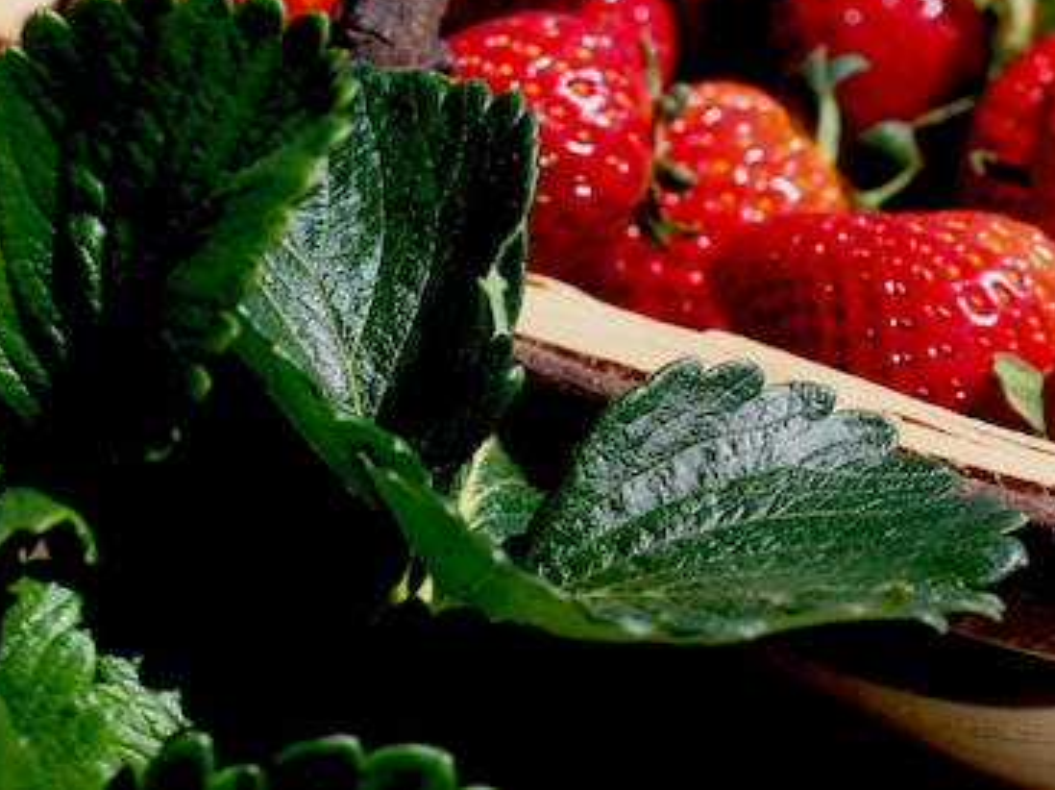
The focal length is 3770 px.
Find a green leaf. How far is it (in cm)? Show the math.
Pixel: (724, 523)
Edges: (407, 534), (1018, 517)
Apparent span = sqrt((1018 - 407)^2 + (534 - 517)^2) = 611 px
Real span: about 6.1 cm
Depth = focal length * real span / apparent span = 3770 * 6.1 / 611 = 37.6 cm
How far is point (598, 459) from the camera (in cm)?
38.3
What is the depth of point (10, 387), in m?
0.38
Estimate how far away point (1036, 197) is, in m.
0.47
